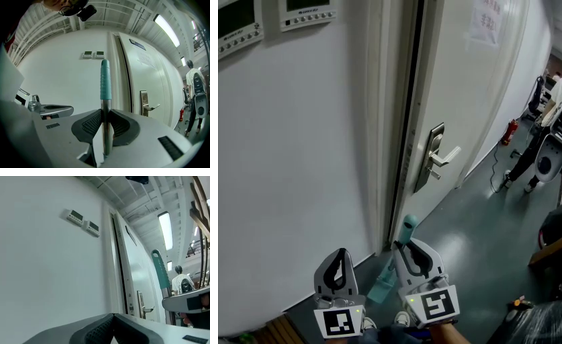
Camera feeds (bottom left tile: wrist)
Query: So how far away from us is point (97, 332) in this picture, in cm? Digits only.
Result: 5.8
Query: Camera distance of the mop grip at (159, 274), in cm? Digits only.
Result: 14.5
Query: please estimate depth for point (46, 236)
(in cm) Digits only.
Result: 23.7
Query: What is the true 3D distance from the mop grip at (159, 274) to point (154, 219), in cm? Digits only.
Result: 204.5
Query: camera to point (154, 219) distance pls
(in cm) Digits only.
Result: 157.9
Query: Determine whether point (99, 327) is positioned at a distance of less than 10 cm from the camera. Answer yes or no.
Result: yes
